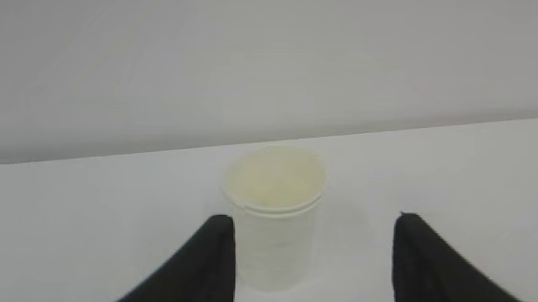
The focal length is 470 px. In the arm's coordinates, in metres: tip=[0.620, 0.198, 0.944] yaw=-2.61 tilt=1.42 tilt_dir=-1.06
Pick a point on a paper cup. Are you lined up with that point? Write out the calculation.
Paper cup: at (274, 213)
Going straight down, the gripper lands: below the picture
Gap right in the picture ≈ -0.012 m
Gap up in the picture ≈ 0.135 m
Picture right, in the arm's axes = (cos(yaw), sin(yaw)) = (cos(-2.61), sin(-2.61)) = (-0.862, -0.507)
Picture up, in the arm's axes = (-sin(yaw), cos(yaw)) = (0.507, -0.862)
Move = gap right · picture right + gap up · picture up = -0.012 · (-0.862, -0.507) + 0.135 · (0.507, -0.862) = (0.079, -0.110) m
Goal = tip + move = (0.620, 0.198) + (0.079, -0.110) = (0.699, 0.088) m
Distance to move = √(0.079² + (-0.110)²) = 0.135 m
Lined up (within 0.02 m)? 0.135 ≥ 0.02, so no
